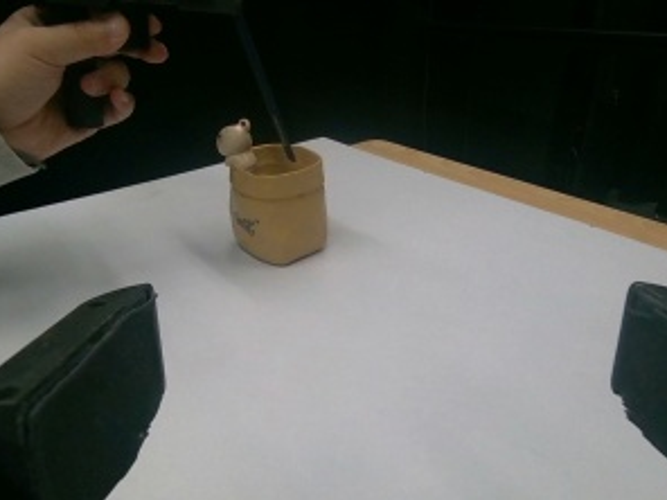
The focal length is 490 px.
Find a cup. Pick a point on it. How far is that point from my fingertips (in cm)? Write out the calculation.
Where the fingertips would meet: at (380, 298), depth: about 11.2 cm
Cup: at (278, 190), depth: about 36.1 cm
Forward = object depth - fingertip depth = 36.1 - 11.2 = 24.9 cm
Right of the fingertips: about -5.5 cm
Down from the fingertips: about -6.5 cm
Distance = sqrt(forward^2 + right^2 + down^2) = sqrt(24.9^2 + (-5.5)^2 + (-6.5)^2) = 26.3 cm
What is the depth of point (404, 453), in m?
0.236
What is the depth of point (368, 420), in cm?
25.5
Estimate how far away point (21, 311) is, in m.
0.347
